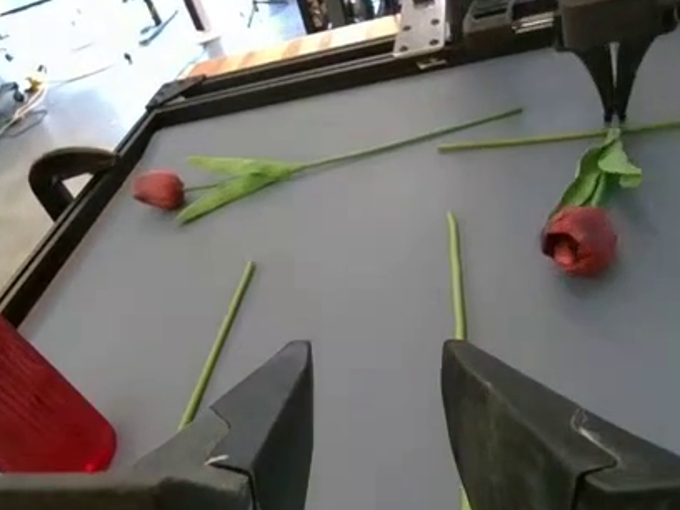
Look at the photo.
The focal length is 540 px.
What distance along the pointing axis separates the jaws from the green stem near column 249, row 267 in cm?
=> About 26.3 centimetres
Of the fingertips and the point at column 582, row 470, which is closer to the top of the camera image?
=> The fingertips
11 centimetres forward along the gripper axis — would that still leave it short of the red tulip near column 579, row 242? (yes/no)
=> Yes
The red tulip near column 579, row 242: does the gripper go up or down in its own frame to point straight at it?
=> Down
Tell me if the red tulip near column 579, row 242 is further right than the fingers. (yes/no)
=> Yes
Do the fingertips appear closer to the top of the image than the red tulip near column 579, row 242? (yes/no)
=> No
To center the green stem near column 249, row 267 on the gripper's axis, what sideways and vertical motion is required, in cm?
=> 6.6 centimetres left, 7.1 centimetres down
